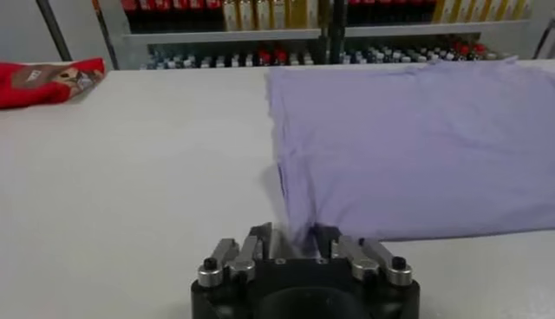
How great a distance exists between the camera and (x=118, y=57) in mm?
1255

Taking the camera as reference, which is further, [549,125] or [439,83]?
[439,83]

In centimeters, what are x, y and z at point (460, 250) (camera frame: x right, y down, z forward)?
(15.3, 7.2, 23.6)

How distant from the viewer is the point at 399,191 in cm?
29.0

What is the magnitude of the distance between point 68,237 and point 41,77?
38.7 cm

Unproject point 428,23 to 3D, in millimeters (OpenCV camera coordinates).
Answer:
(695, -644, 1302)

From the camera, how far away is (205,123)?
1.349 ft

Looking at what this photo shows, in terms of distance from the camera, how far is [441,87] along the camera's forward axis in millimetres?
492

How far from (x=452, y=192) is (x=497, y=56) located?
155.9 cm

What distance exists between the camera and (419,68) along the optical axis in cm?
56.9

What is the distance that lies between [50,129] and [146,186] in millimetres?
211

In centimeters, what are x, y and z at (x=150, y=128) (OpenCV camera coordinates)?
(-17.8, -4.9, 40.0)

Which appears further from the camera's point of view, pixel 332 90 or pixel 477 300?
pixel 332 90

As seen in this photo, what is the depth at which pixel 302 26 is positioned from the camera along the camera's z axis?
130.3 centimetres

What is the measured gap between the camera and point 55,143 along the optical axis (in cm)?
36.7

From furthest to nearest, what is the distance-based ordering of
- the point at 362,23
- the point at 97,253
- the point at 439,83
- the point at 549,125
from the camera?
the point at 362,23 → the point at 439,83 → the point at 549,125 → the point at 97,253

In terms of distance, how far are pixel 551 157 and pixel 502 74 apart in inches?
11.07

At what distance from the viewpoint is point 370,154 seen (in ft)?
1.117

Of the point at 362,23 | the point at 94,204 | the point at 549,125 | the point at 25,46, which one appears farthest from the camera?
the point at 25,46

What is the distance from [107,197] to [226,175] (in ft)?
0.401

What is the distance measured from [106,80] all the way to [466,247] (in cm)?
62.3

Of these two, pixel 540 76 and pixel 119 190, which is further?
pixel 540 76

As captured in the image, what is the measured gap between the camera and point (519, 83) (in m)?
0.502
